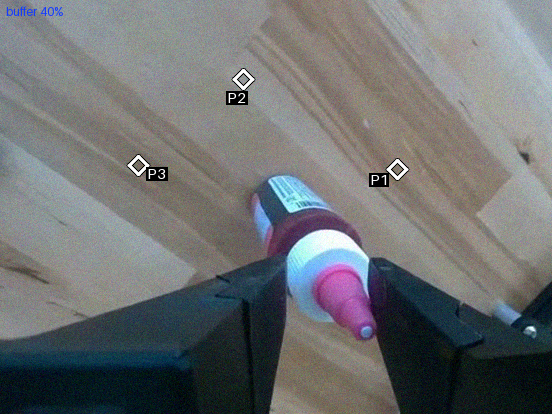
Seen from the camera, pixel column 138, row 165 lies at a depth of 18.7 centimetres.
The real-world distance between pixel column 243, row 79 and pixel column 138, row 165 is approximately 6.6 centimetres.
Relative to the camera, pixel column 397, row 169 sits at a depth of 20.9 centimetres.
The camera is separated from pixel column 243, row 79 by 18.4 centimetres.
